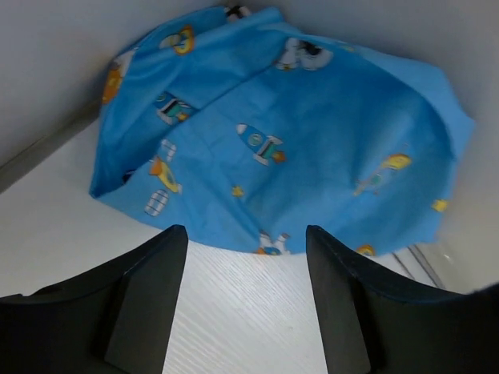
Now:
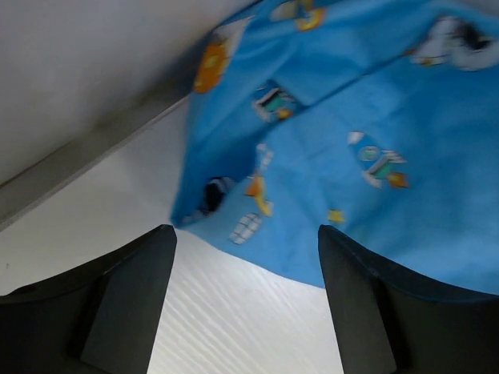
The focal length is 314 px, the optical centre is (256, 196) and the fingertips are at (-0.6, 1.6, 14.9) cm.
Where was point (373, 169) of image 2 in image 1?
[261, 151]
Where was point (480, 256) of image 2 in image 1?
[339, 201]
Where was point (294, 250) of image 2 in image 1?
[206, 220]
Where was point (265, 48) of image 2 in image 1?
[158, 68]
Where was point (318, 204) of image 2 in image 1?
[222, 184]
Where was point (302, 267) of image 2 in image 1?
[216, 234]
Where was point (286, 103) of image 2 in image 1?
[183, 109]
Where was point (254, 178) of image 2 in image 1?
[155, 161]
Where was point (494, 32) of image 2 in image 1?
[319, 44]
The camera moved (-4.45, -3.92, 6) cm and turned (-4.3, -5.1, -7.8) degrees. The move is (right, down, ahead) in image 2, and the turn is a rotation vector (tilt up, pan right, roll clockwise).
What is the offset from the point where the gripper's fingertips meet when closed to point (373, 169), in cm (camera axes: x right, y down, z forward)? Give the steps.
In image 1: (261, 151)
Lens distortion: small
Corrected for the turn = (261, 151) rotated by (4.3, 5.1, 7.8) degrees = (297, 129)
Shift in x = 297 - 373 = -76 px
Pixels from centre = 297 - 256 = 41 px
Depth = (focal length * move right - pixels from centre * move ahead) / shift = (314 * (-4.45) - 41 * 6) / (-76) = (-1397.3 - 246) / (-76) = -1643.3 / (-76) = 21.6 cm
Right of the camera = (x - centre x) * depth / focal length = (373 - 256) * 21.6 / 314 = 8.0 cm
Down from the camera = (y - centre y) * depth / focal length = (169 - 196) * 21.6 / 314 = -1.9 cm
Offset = (right, down, depth) - fingertips = (8.0, -1.9, 21.6) - (-0.6, 1.6, 14.9) = (8.6, -3.5, 6.7) cm
Is that point where the fingertips would close? no
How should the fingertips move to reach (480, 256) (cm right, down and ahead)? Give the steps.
In image 1: (339, 201)
Lens distortion: small
Corrected for the turn = (339, 201) rotated by (4.3, 5.1, 7.8) degrees = (370, 191)
Shift in x = 370 - 480 = -110 px
Pixels from centre = 370 - 256 = 114 px
Depth = (focal length * move right - pixels from centre * move ahead) / shift = (314 * (-4.45) - 114 * 6) / (-110) = (-1397.3 - 684) / (-110) = -2081.3 / (-110) = 18.9 cm
Right of the camera ~ 13.7 cm
Down from the camera ~ 3.7 cm
Offset = (right, down, depth) - fingertips = (13.7, 3.7, 18.9) - (-0.6, 1.6, 14.9) = (14.3, 2.1, 4.0) cm
Is that point where the fingertips would close? no
